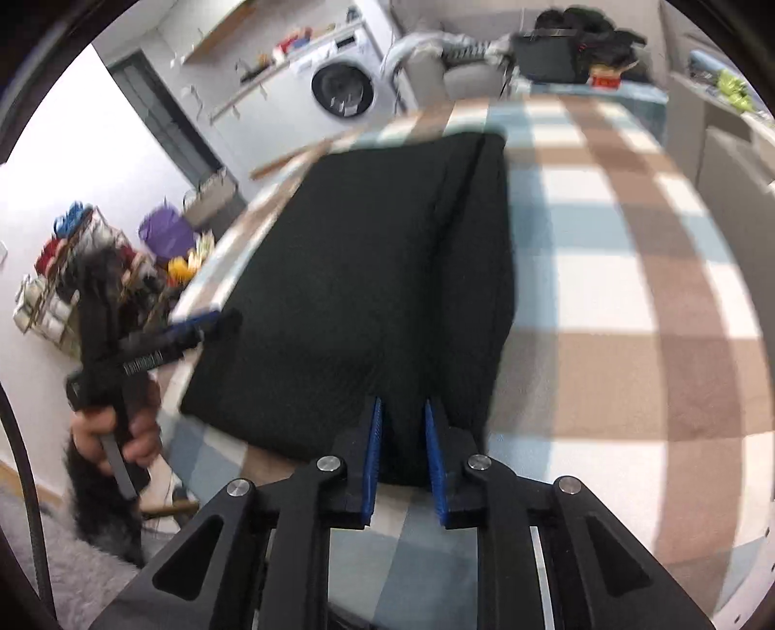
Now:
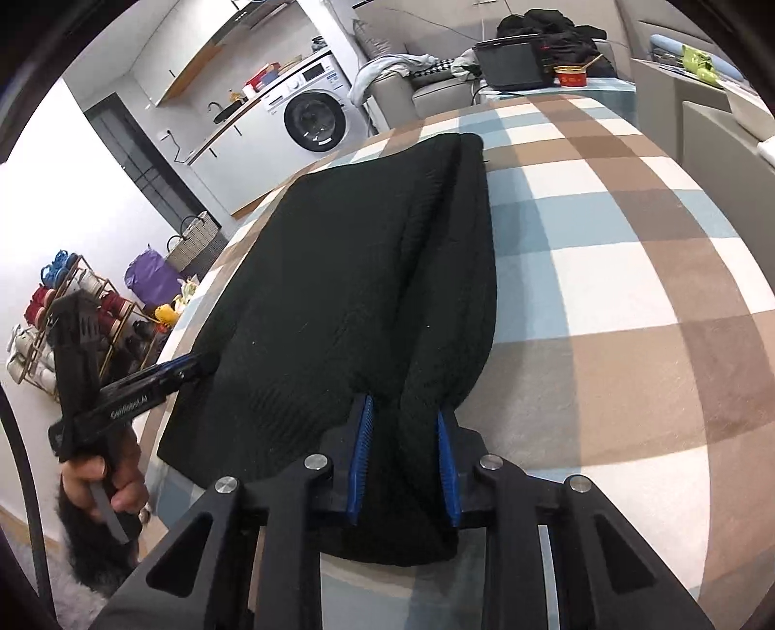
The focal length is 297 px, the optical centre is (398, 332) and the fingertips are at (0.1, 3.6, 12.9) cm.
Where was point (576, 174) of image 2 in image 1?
[591, 182]
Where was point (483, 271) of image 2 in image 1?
[496, 268]
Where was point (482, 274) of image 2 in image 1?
[495, 270]
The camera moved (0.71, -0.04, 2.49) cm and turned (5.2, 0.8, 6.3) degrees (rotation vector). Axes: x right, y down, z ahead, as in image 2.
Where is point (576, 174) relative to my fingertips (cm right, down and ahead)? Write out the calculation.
Same point in image 1: (591, 182)
Lens distortion: too large to triangulate
Estimated depth ≈ 19.8 cm
Right of the camera ≈ 15.5 cm
Down from the camera ≈ -13.8 cm
Offset = (right, down, depth) − fingertips = (15.5, -13.8, 19.8) − (0.1, 3.6, 12.9) = (15.4, -17.4, 6.9) cm
Between the fingers? no
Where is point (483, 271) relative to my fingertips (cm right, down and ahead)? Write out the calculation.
Same point in image 1: (496, 268)
Lens distortion: too large to triangulate
Estimated depth ≈ 15.6 cm
Right of the camera ≈ 4.7 cm
Down from the camera ≈ -3.3 cm
Offset = (right, down, depth) − fingertips = (4.7, -3.3, 15.6) − (0.1, 3.6, 12.9) = (4.6, -6.9, 2.7) cm
Between the fingers? no
